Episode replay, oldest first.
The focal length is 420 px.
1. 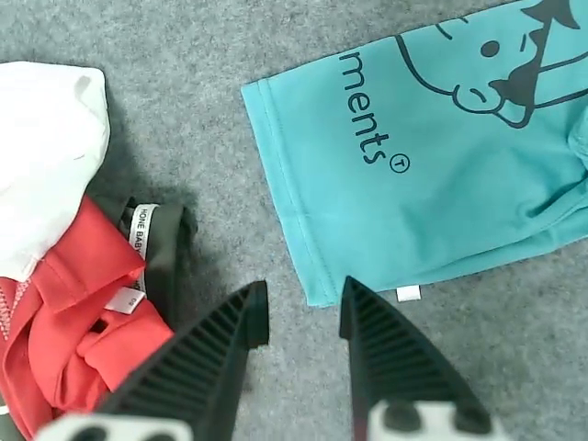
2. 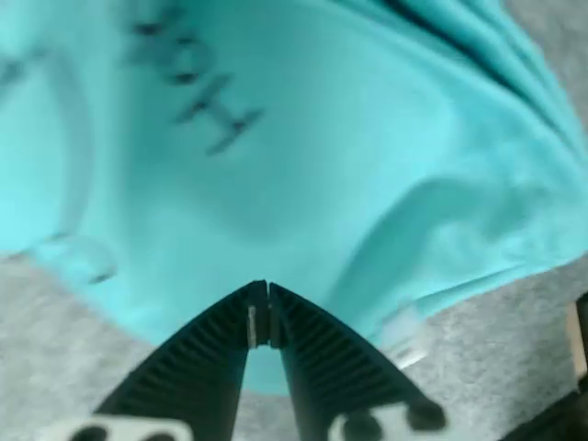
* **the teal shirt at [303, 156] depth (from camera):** 124 millimetres.
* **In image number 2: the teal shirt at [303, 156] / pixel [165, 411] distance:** 76 millimetres.
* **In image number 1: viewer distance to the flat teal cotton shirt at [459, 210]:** 238 millimetres.
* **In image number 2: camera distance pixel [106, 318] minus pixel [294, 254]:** 37 millimetres.
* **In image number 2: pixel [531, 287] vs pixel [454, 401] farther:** Pixel [454, 401].
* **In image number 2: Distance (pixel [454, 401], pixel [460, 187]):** 141 millimetres.
